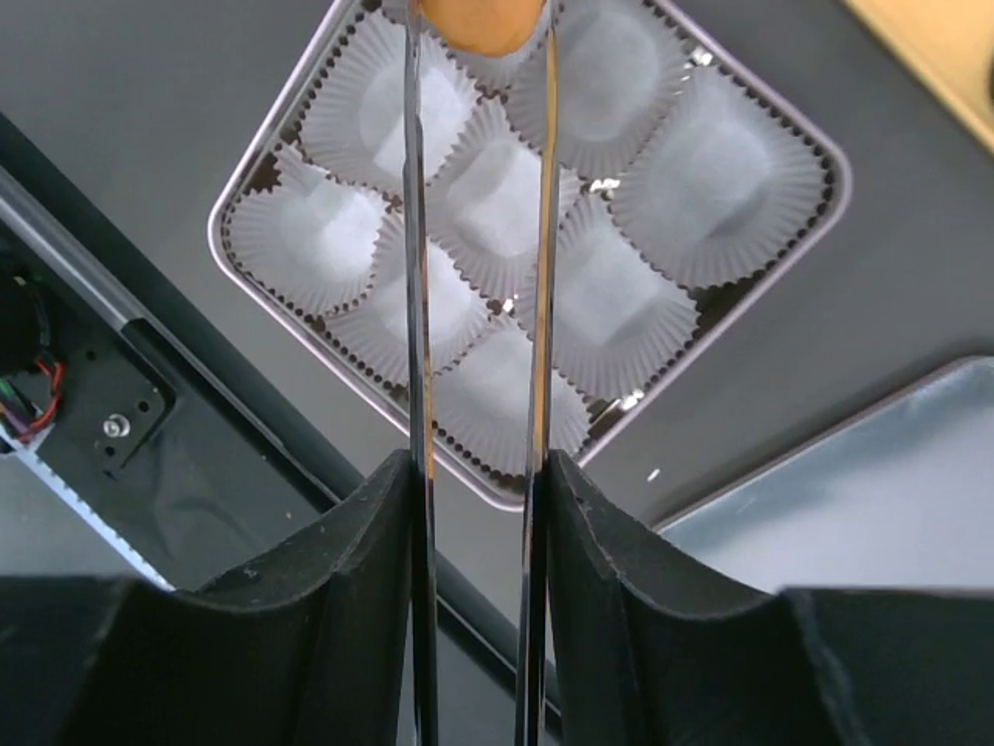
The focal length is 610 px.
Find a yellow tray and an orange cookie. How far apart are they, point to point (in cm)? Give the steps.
Yellow tray: pixel (943, 38), depth ≈ 22.3 cm
Orange cookie: pixel (482, 27), depth ≈ 19.4 cm
Difference in the image plane ≈ 17.0 cm
Depth difference = 22.3 − 19.4 = 2.9 cm
Total distance = √(difference in the image plane² + depth difference²) = √(17.0² + 2.9²) = 17.2 cm
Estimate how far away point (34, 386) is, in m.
0.351
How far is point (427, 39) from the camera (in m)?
0.238
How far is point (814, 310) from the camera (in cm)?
25.9
